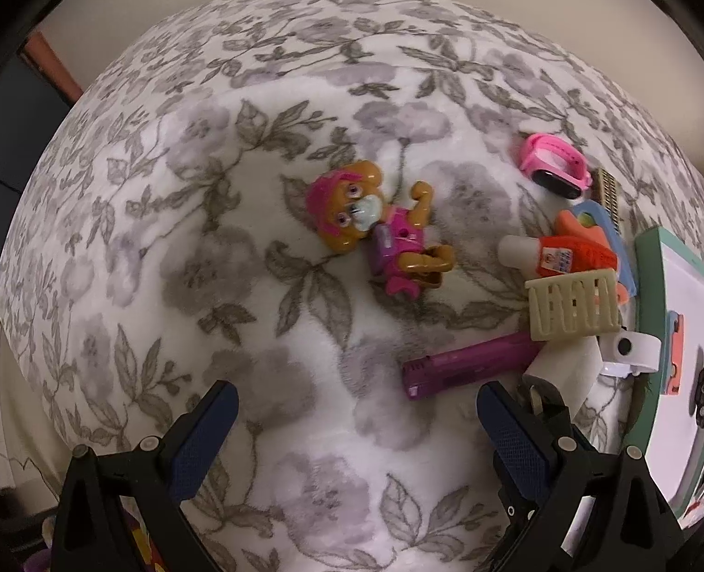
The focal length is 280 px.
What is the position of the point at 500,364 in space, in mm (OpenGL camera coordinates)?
(76, -40, -128)

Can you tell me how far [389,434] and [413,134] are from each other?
0.18 meters

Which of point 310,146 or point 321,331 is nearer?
point 321,331

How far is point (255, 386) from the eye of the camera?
0.458ft

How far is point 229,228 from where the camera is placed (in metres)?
0.16

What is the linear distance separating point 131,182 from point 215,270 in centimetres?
13.6

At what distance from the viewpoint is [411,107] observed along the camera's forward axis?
174 mm

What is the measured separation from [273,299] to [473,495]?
163mm

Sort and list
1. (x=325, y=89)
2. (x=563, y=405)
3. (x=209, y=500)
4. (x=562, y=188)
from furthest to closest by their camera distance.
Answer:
(x=325, y=89) > (x=562, y=188) > (x=209, y=500) > (x=563, y=405)

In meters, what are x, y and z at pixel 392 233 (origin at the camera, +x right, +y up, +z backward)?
(0.018, 0.024, -0.126)

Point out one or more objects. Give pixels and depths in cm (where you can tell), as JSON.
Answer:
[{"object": "teal tray", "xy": [646, 281]}, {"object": "blue-and-orange block", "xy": [675, 350]}, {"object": "orange toy", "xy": [574, 258], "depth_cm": 11.6}, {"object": "floral blanket", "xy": [182, 225], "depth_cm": 16.2}, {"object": "cream basket", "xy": [574, 311], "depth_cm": 10.3}, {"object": "white band", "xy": [632, 352]}]

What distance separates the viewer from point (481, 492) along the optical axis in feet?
0.40

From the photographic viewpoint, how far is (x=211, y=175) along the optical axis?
0.17 metres

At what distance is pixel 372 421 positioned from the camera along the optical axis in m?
0.13

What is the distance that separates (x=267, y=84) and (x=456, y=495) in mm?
321

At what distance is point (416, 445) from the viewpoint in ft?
0.43

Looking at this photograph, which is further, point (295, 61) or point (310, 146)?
point (295, 61)

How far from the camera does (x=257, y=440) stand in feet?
0.44
